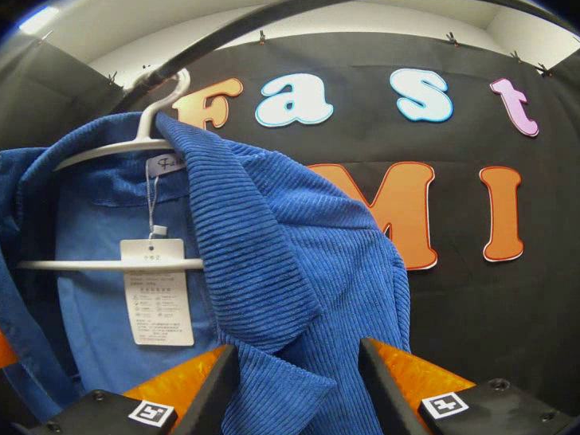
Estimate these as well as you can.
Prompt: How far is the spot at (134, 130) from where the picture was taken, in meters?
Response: 0.17

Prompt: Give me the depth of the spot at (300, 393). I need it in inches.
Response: 5

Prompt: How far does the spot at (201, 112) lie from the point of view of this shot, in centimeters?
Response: 75

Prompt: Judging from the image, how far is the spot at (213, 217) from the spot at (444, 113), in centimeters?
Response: 77

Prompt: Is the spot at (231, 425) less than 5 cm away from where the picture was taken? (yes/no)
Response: No

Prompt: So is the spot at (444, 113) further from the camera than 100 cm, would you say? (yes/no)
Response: No

